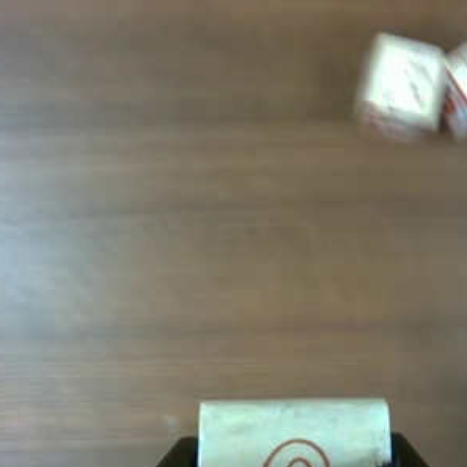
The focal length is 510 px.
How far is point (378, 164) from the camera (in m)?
0.249
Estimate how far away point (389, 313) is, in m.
0.252
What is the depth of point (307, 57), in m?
0.245
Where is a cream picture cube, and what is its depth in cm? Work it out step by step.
Location: (400, 96)
Endpoints: (391, 138), (415, 42)
Size in the image = √((415 − 391)² + (138 − 42)²) = 99 px
Physical size ≈ 4.5 cm
Depth = focal length × physical size ÷ size in the image = 510 × 4.5 ÷ 99 = 23.2 cm
